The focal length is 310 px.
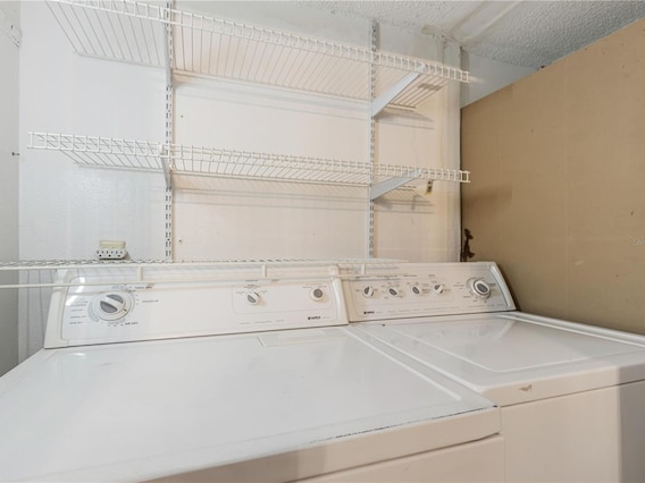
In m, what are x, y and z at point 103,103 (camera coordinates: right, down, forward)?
(-0.79, -0.50, 1.08)

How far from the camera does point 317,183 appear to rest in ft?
4.47

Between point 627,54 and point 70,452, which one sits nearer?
point 70,452

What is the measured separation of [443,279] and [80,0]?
1.60m

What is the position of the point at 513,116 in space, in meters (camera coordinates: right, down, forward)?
(0.82, -0.54, 1.37)

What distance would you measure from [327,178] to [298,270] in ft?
1.64

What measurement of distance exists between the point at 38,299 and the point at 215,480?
3.51ft

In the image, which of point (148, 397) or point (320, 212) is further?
point (320, 212)

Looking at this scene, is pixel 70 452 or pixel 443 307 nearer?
pixel 70 452

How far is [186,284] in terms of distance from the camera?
35.9 inches

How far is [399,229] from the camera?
4.92 feet

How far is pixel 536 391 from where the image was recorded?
604mm

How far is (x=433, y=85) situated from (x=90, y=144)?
4.44ft

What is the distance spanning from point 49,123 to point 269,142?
76 centimetres

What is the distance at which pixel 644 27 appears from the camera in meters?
0.98

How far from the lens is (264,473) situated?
1.31ft

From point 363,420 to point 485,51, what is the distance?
6.27 ft

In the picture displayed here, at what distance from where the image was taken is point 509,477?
556 millimetres

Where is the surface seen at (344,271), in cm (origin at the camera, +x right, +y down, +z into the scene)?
(8, 11, 112)

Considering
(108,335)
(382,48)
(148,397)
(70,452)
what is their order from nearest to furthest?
1. (70,452)
2. (148,397)
3. (108,335)
4. (382,48)

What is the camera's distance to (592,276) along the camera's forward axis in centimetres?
110

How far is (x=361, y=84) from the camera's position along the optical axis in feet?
4.67

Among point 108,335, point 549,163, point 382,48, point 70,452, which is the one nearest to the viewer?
point 70,452
